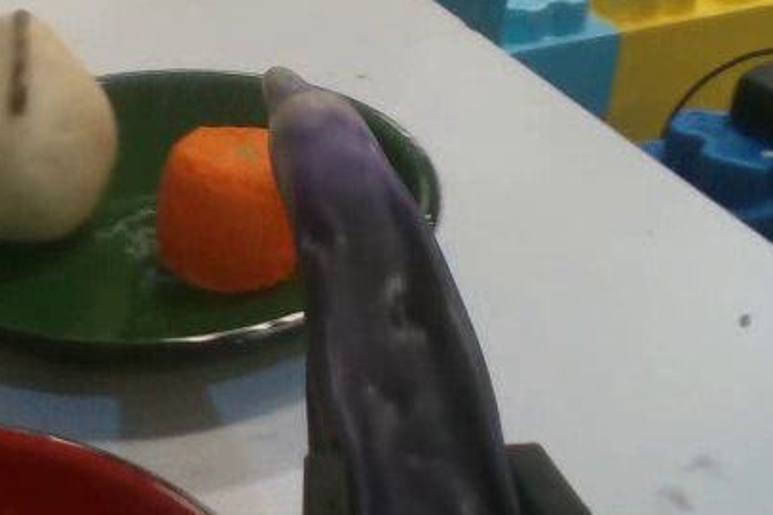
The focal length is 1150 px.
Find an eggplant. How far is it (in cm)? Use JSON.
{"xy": [399, 417], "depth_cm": 17.4}
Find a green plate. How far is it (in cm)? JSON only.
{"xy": [19, 282], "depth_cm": 45.3}
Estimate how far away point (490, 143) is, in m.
0.548
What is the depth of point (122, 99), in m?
0.532
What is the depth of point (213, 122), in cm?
53.3
